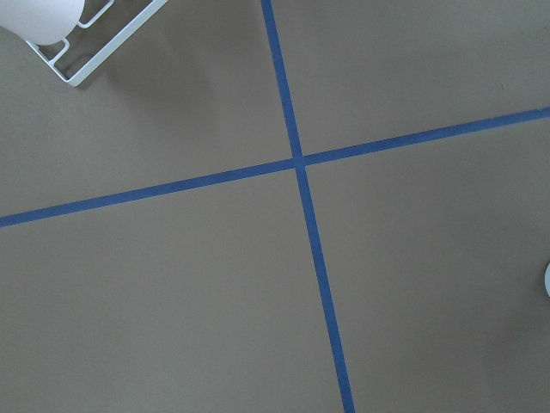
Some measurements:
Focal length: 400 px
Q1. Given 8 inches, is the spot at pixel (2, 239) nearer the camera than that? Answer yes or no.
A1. no

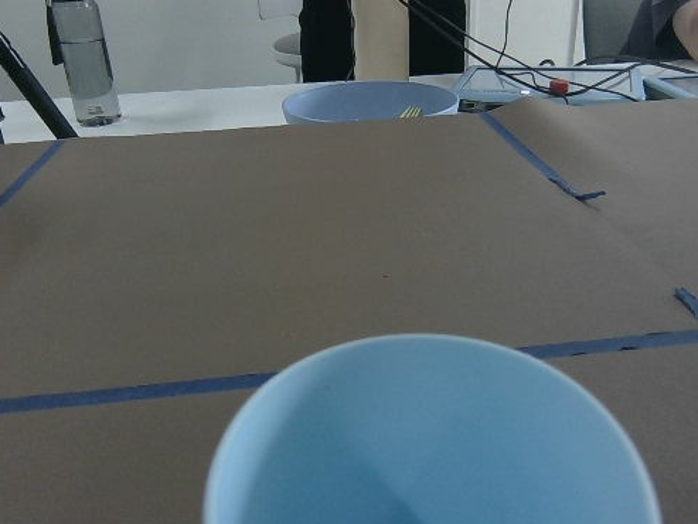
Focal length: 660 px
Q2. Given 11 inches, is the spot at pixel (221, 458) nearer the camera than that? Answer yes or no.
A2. yes

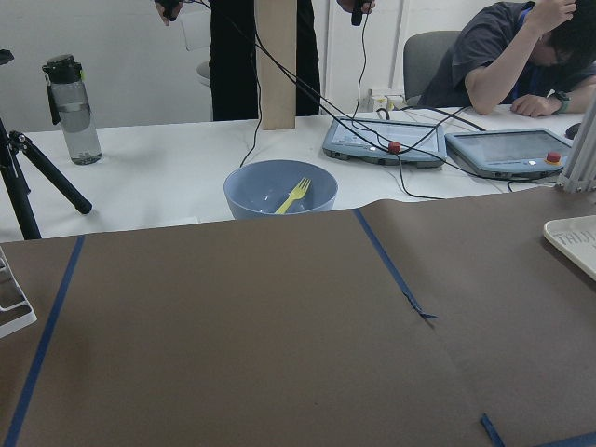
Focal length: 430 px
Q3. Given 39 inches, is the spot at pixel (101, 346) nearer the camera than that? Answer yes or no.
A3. yes

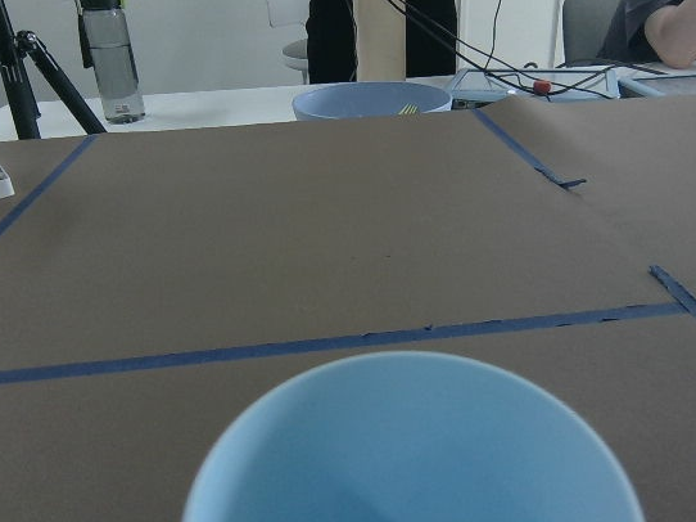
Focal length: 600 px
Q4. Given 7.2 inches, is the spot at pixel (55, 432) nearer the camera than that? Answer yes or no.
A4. no

